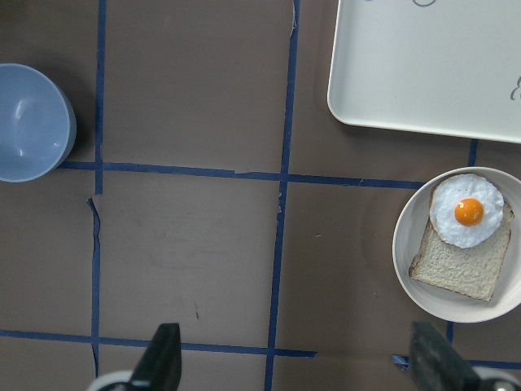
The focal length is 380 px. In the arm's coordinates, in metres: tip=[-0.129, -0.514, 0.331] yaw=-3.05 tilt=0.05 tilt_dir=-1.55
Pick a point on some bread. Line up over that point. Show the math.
Bread: at (467, 272)
Where the gripper would land: (273, 225)
Error right in the picture ≈ 0.246 m
Error up in the picture ≈ -0.063 m
Picture right, in the arm's axes = (cos(yaw), sin(yaw)) = (cos(-3.05), sin(-3.05)) = (-0.996, -0.091)
Picture up, in the arm's axes = (-sin(yaw), cos(yaw)) = (0.091, -0.996)
Move = error right · picture right + error up · picture up = 0.246 · (-0.996, -0.091) + (-0.063) · (0.091, -0.996) = (-0.251, 0.040) m
Target = tip + move = (-0.129, -0.514) + (-0.251, 0.040) = (-0.380, -0.474) m
Distance to move = √((-0.251)² + 0.040²) = 0.254 m
Lined up to begin with (within 0.02 m)? 0.254 ≥ 0.02, so no
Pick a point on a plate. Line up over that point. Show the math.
Plate: at (449, 305)
Where the gripper would land: (273, 225)
Error right in the picture ≈ 0.226 m
Error up in the picture ≈ -0.108 m
Picture right, in the arm's axes = (cos(yaw), sin(yaw)) = (cos(-3.05), sin(-3.05)) = (-0.996, -0.091)
Picture up, in the arm's axes = (-sin(yaw), cos(yaw)) = (0.091, -0.996)
Move = error right · picture right + error up · picture up = 0.226 · (-0.996, -0.091) + (-0.108) · (0.091, -0.996) = (-0.235, 0.087) m
Target = tip + move = (-0.129, -0.514) + (-0.235, 0.087) = (-0.364, -0.427) m
Distance to move = √((-0.235)² + 0.087²) = 0.251 m
Lined up to begin with (within 0.02 m)? 0.251 ≥ 0.02, so no
